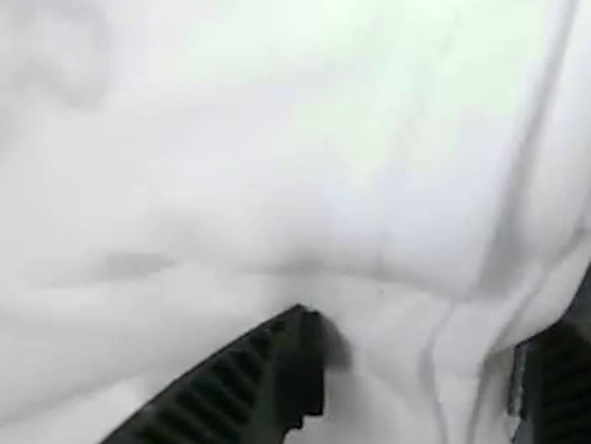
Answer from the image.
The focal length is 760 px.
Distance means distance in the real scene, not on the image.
* **the spot at (382,156) → the spot at (328,297) length:** 0.027 m
* **true distance the white shirt at (259,54) to the spot at (232,189):** 0.022 m
* **estimated depth of the white shirt at (259,54):** 0.119 m
